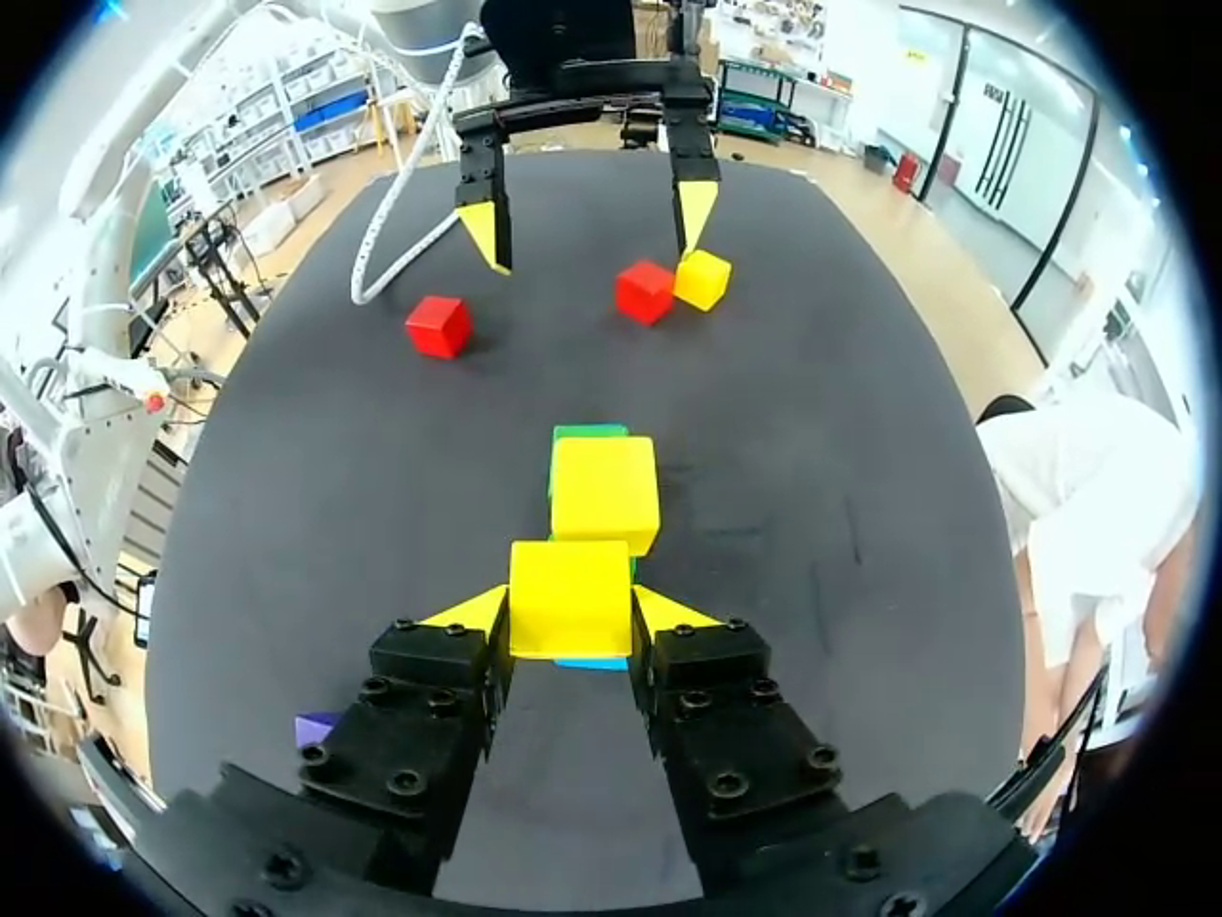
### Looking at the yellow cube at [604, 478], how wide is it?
approx. 2.9 centimetres

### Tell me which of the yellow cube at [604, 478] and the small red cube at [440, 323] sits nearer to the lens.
the yellow cube

